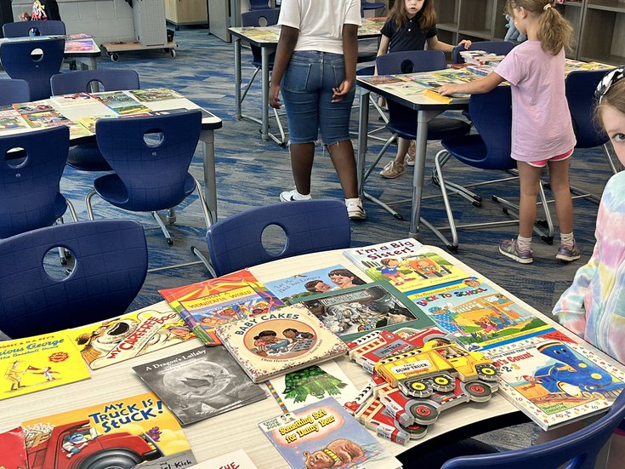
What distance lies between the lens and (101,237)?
2116 mm

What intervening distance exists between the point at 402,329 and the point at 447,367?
201 mm

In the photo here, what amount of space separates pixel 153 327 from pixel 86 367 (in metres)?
0.20

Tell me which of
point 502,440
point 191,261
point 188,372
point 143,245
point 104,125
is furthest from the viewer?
point 191,261

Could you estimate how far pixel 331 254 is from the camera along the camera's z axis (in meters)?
2.16

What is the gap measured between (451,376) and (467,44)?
4146 millimetres

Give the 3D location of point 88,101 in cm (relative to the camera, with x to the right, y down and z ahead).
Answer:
(-117, -69, 384)

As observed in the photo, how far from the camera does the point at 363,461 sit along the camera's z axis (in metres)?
1.34

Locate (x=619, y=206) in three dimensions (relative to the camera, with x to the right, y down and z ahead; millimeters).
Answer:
(673, -61, 1661)

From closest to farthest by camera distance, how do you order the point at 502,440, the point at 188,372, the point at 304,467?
1. the point at 304,467
2. the point at 188,372
3. the point at 502,440

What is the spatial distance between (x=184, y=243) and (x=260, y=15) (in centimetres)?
318

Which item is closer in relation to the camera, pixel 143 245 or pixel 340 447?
pixel 340 447

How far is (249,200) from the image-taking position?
484 centimetres

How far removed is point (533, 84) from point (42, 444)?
2908 millimetres

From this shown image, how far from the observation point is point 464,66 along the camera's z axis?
185 inches

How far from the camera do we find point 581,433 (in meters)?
1.23

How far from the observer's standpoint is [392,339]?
67.2 inches

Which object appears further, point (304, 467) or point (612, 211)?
point (612, 211)

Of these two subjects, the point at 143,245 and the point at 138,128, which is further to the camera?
the point at 138,128

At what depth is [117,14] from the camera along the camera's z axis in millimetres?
9413

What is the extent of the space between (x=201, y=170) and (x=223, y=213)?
86 centimetres

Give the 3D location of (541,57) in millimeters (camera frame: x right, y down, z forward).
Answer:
(1066, -825, 3521)

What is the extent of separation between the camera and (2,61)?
4.85 meters
